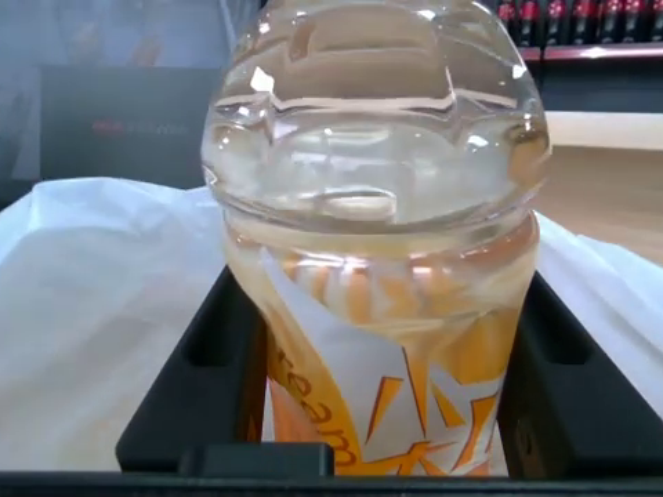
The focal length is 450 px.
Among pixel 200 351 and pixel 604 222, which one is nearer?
pixel 200 351

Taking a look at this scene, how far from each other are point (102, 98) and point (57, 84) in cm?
3.9

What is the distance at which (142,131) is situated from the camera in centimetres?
32.6

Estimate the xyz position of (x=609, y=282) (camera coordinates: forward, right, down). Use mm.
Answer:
(178, 111, 14)

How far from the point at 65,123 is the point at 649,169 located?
42.5 cm

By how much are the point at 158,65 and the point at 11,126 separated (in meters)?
0.126

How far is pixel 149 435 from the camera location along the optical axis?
2.64 inches

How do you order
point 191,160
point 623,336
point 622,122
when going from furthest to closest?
point 191,160, point 622,122, point 623,336

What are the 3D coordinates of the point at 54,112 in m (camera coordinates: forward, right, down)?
(0.335, -0.207, -0.101)

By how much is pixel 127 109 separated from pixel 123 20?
0.064 meters

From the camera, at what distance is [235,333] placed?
8.9cm

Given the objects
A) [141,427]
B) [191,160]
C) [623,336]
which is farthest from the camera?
[191,160]

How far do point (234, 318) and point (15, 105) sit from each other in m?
0.352

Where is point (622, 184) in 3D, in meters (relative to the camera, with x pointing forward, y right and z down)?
(0.323, 0.211, -0.047)

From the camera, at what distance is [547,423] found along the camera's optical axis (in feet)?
0.237

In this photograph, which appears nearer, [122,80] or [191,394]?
[191,394]

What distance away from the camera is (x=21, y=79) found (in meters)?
0.337

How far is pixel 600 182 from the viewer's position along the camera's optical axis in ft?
1.076

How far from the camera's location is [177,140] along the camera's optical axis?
0.322m

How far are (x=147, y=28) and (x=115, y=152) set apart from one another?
0.300ft

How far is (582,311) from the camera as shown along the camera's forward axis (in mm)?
180

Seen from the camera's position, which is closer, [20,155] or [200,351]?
[200,351]

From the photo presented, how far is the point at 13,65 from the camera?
1.107 feet
